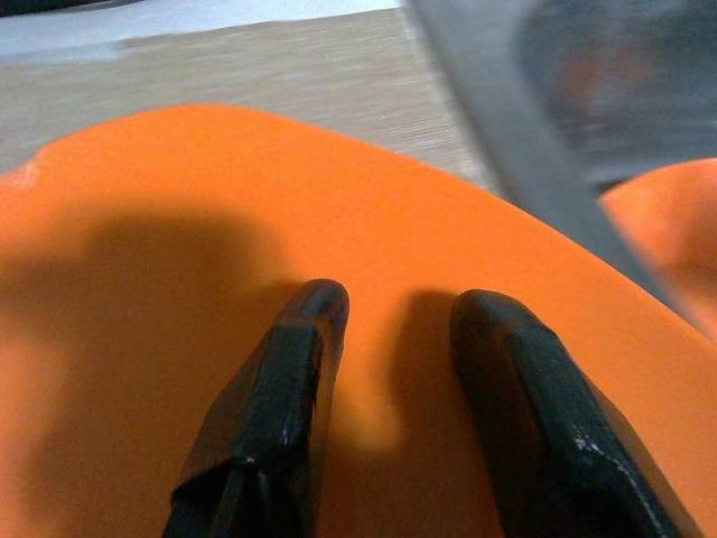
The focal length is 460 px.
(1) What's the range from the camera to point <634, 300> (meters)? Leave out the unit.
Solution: 0.107
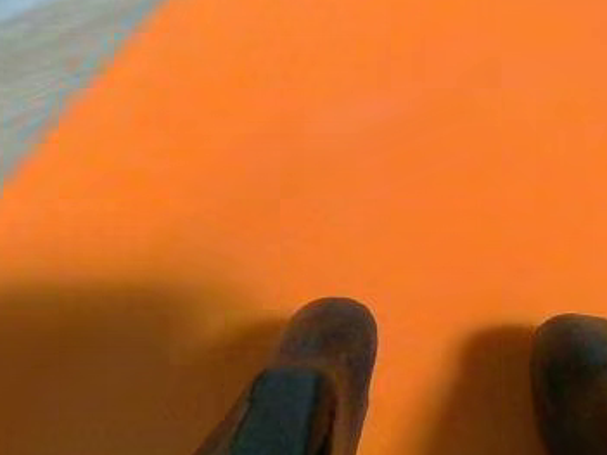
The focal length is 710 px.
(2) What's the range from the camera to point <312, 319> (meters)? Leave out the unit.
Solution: 0.093
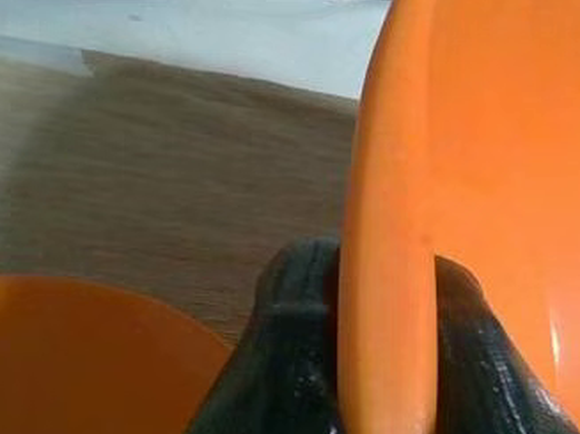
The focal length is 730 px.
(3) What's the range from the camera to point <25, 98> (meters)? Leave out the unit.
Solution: 0.269
